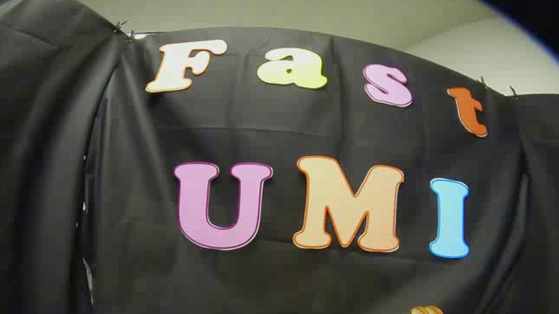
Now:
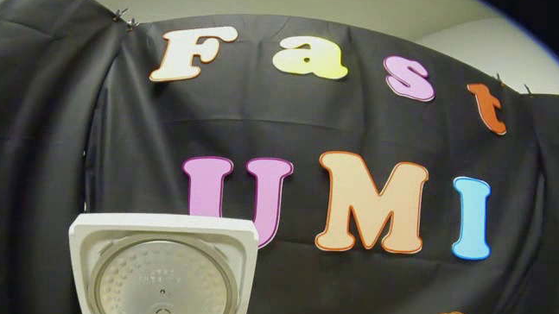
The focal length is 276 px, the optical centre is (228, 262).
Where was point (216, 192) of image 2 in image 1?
[203, 195]
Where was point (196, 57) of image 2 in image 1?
[188, 69]
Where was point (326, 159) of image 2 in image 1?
[303, 163]
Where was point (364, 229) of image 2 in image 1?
[340, 228]
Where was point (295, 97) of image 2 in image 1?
[276, 106]
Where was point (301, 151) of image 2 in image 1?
[280, 156]
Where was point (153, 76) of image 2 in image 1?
[149, 87]
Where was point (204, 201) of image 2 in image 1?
[192, 203]
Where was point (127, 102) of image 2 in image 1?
[125, 110]
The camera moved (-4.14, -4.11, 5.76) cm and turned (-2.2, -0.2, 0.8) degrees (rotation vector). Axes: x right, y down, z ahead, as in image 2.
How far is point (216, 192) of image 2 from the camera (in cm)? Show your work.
In image 1: (203, 195)
Lens distortion: too large to triangulate
Estimated depth ≈ 71.0 cm
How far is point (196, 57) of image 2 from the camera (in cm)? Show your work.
In image 1: (188, 69)
Lens distortion: too large to triangulate
Estimated depth ≈ 62.4 cm
